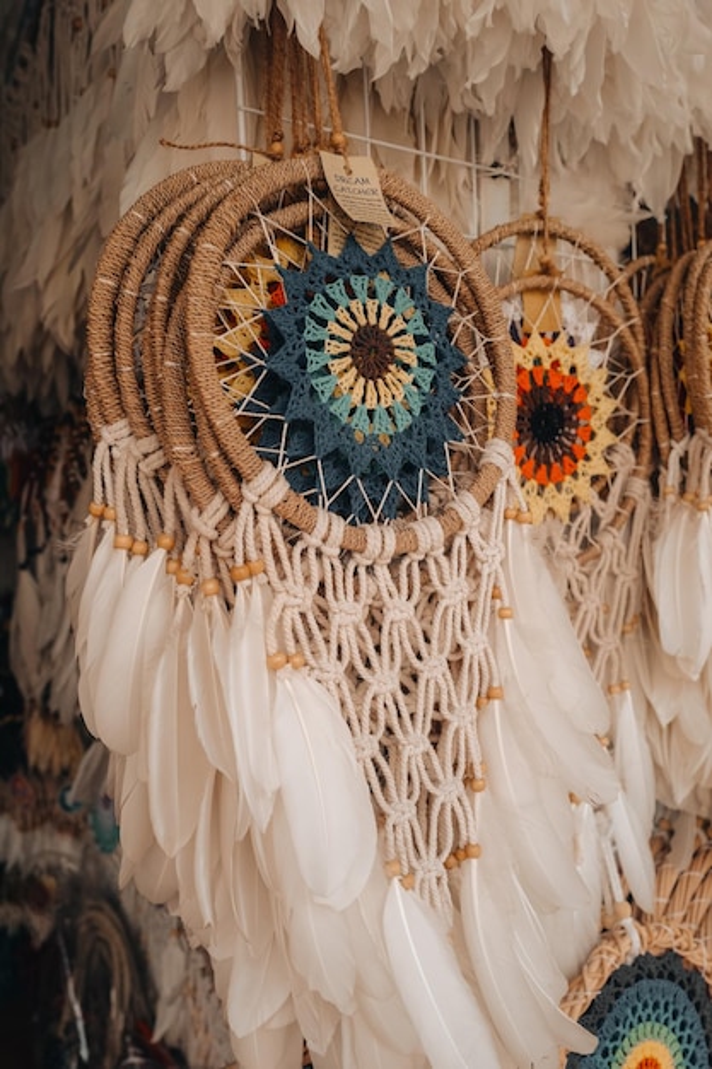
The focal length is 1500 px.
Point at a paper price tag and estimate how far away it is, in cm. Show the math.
Pixel: (356, 188)
Endpoints: (328, 152), (386, 226)
Size in pixels = √((386 - 328)² + (226 - 152)²) = 94 px
Physical size ≈ 5.2 cm
Depth = focal length · physical size / size in pixels = 1500 · 5.2 / 94 = 83.0 cm
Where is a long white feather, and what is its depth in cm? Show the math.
Pixel: (175, 743)
Endpoints: (171, 856), (178, 600)
Size in pixels = √((178 - 171)² + (856 - 600)²) = 256 px
Physical size ≈ 13.5 cm
Depth = focal length · physical size / size in pixels = 1500 · 13.5 / 256 = 79.1 cm
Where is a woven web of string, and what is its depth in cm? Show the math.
Pixel: (396, 661)
Endpoints: (338, 518), (448, 911)
Size in pixels = √((448 - 338)² + (911 - 518)²) = 408 px
Physical size ≈ 22.7 cm
Depth = focal length · physical size / size in pixels = 1500 · 22.7 / 408 = 83.5 cm
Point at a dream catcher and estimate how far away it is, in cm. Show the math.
Pixel: (584, 468)
Endpoints: (543, 58), (646, 899)
Size in pixels = √((646 - 543)² + (899 - 58)²) = 847 px
Physical size ≈ 57.0 cm
Depth = focal length · physical size / size in pixels = 1500 · 57.0 / 847 = 100.9 cm
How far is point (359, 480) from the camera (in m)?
0.838
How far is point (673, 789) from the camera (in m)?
1.046
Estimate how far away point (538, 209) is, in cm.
102.7
